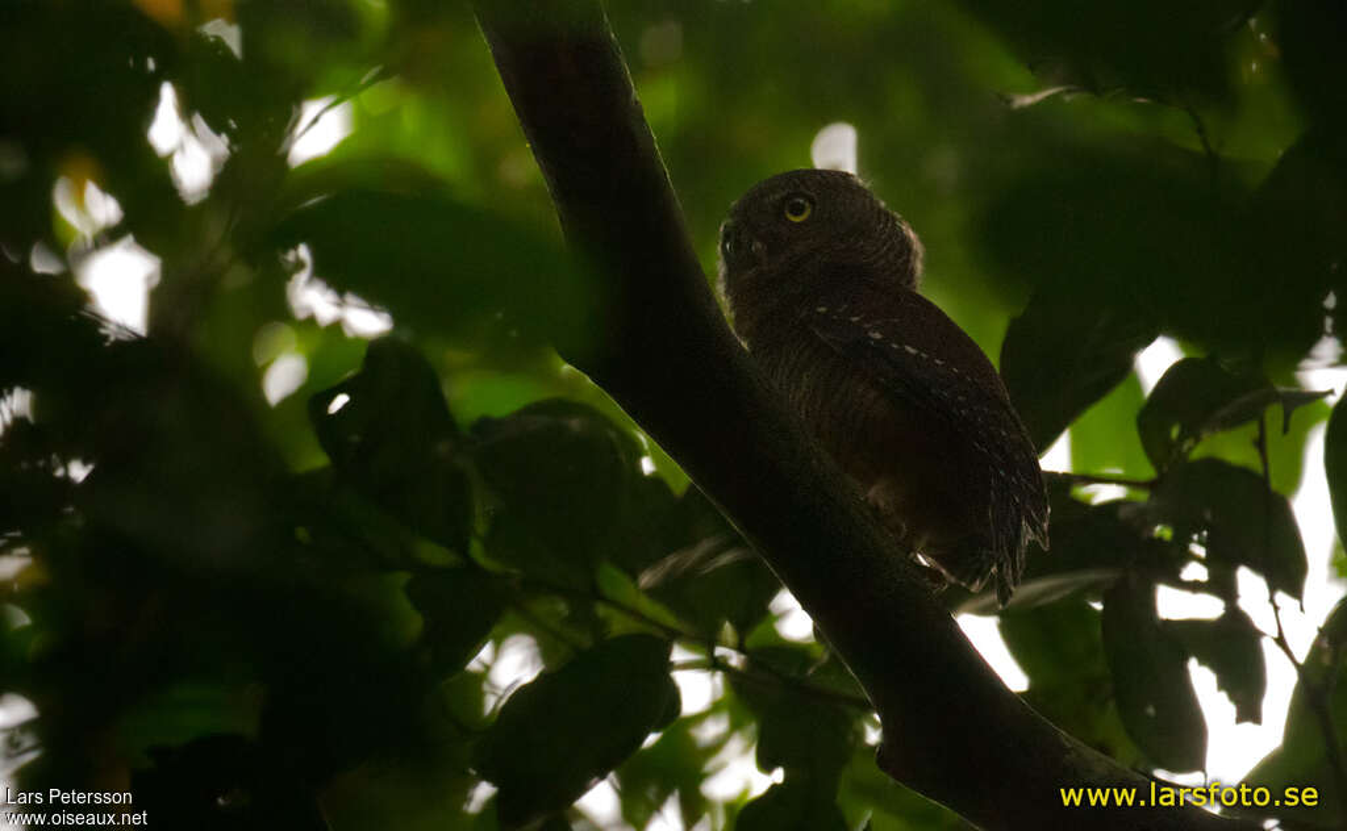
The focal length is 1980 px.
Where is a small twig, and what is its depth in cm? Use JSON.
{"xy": [708, 646], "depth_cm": 74.1}
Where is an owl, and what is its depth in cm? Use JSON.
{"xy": [883, 372], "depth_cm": 90.0}
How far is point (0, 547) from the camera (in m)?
0.406
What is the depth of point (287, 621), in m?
0.414
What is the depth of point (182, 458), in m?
0.408
